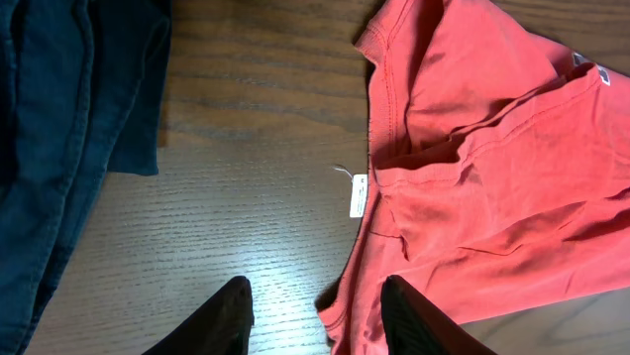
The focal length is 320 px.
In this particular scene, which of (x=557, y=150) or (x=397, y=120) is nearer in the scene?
(x=397, y=120)

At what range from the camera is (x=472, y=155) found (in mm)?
245

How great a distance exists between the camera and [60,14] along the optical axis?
11.3 cm

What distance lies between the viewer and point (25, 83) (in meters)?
0.120

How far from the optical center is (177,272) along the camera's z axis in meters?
0.211

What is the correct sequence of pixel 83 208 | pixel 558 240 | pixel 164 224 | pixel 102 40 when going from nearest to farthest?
pixel 102 40, pixel 83 208, pixel 164 224, pixel 558 240

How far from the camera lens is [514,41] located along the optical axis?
228 millimetres

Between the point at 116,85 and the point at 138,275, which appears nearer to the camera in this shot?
the point at 116,85

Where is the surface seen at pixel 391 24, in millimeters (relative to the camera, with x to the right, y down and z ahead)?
(50, -100, 209)

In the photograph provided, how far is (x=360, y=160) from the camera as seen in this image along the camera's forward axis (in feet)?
0.748

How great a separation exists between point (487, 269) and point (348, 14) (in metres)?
0.241

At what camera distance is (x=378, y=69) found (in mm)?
214

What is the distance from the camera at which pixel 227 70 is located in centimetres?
19.2

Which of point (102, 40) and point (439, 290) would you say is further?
point (439, 290)

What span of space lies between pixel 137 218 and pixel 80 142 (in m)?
0.080

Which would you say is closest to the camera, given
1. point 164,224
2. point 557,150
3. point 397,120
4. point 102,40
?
point 102,40

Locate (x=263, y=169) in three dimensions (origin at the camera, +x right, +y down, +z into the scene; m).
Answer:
(-0.033, -0.006, 0.211)

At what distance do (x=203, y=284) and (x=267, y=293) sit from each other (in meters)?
0.045

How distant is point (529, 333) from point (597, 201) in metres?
0.146

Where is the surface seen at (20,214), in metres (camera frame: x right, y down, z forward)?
(-0.118, 0.015, 0.129)

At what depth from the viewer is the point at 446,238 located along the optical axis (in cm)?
25.1

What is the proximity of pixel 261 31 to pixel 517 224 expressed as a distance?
26.3 cm

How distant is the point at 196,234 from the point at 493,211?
0.756 feet
